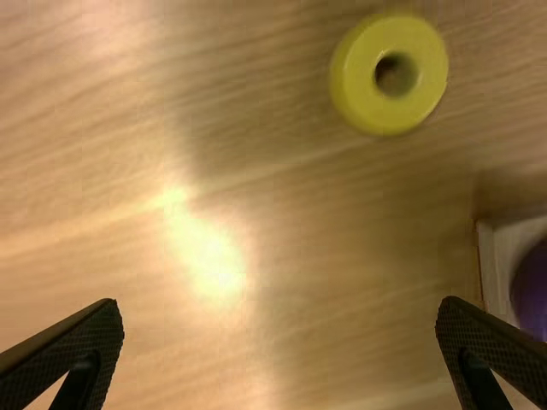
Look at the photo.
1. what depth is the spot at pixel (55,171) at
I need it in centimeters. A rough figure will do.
About 16 centimeters.
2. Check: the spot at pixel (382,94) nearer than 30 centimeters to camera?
Yes.
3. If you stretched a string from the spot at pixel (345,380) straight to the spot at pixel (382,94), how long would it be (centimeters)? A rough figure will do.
About 17 centimeters.
